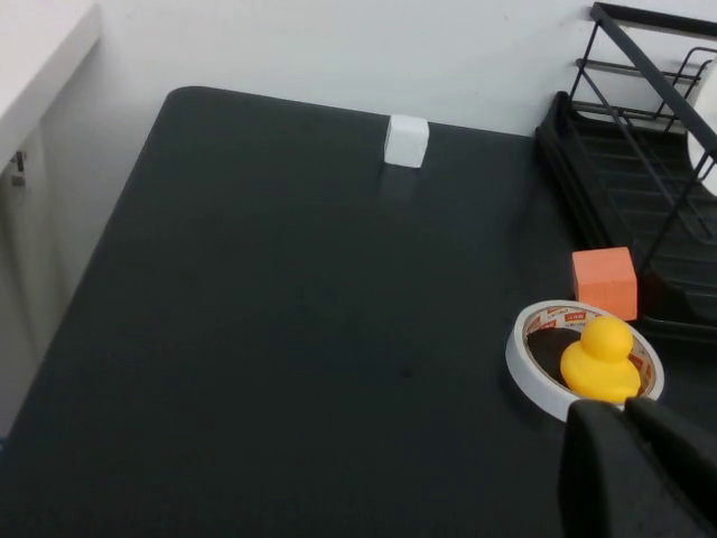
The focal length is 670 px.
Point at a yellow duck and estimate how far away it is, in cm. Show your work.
Pixel: (605, 356)
Opposite edges: (560, 369), (627, 357)
Span in the image = √((627 - 560)² + (369 - 357)²) = 68 px
Physical span ≈ 4.2 cm
Depth = focal length · physical span / span in the image = 670 · 4.2 / 68 = 41.4 cm
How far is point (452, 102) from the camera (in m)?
0.72
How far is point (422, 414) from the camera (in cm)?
39.8
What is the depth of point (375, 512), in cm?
34.2
